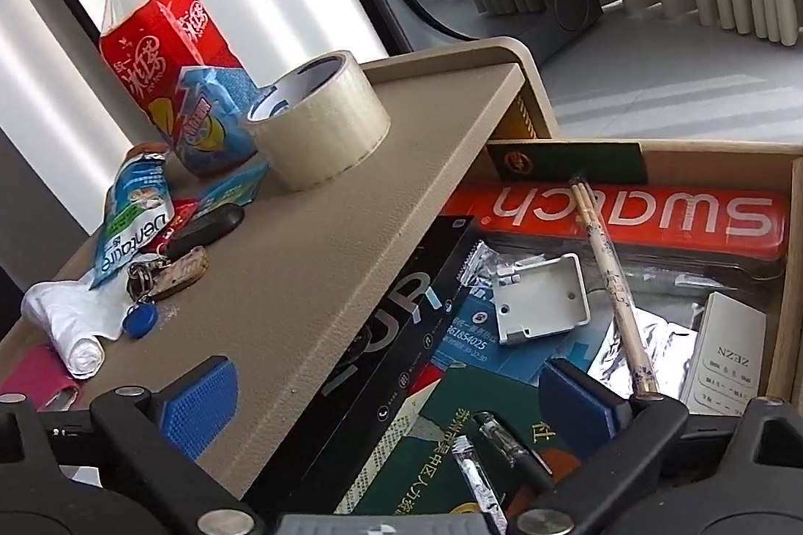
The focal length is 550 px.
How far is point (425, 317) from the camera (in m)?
0.320
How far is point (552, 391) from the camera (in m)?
0.136
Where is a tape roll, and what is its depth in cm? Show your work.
Position in the image: (318, 122)
Edges: (261, 154), (373, 89)
Apparent span = sqrt((373 - 261)**2 + (154 - 89)**2) = 129 px
Physical span ~ 8.5 cm
Distance = focal length * physical span / apparent span = 550 * 8.5 / 129 = 36.2 cm
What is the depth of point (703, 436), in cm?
7.9
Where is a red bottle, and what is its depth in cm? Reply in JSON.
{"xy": [164, 46], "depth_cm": 38.6}
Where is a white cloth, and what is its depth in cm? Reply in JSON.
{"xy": [74, 314], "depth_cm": 34.5}
